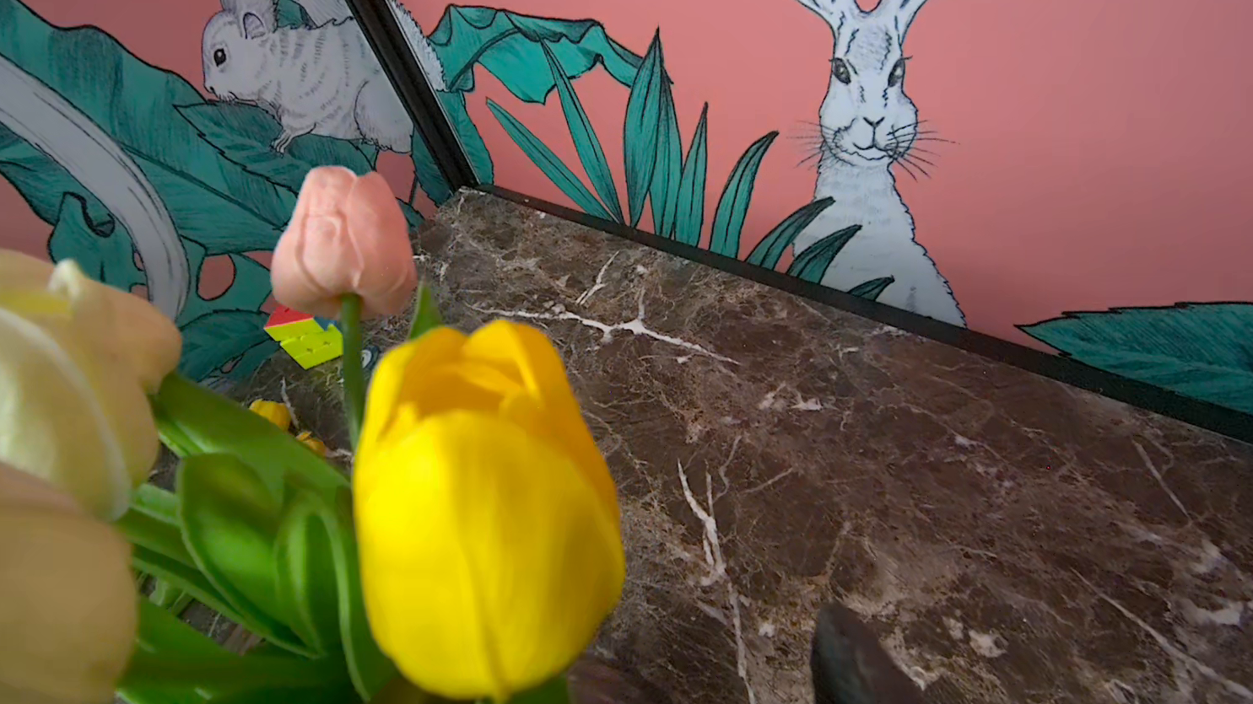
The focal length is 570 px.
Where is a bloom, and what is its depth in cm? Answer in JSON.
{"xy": [346, 239], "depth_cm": 14.5}
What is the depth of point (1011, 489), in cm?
33.4
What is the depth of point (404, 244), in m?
0.157
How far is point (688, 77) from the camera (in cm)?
44.8
